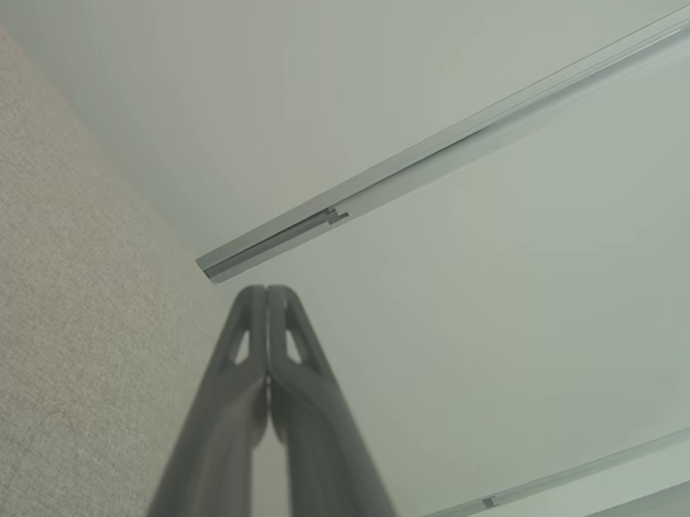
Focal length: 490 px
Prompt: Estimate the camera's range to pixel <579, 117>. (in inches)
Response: around 30.4 inches

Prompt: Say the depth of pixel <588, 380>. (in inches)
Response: around 43.3 inches

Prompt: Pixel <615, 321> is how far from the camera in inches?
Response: around 40.0 inches

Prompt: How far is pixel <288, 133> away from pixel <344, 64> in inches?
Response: around 4.6 inches

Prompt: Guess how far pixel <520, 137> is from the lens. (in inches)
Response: around 30.5 inches

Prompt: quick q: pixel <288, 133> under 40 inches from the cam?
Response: yes

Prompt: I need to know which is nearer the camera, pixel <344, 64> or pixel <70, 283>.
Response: pixel <70, 283>

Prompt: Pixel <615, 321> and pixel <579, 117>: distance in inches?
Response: around 17.6 inches

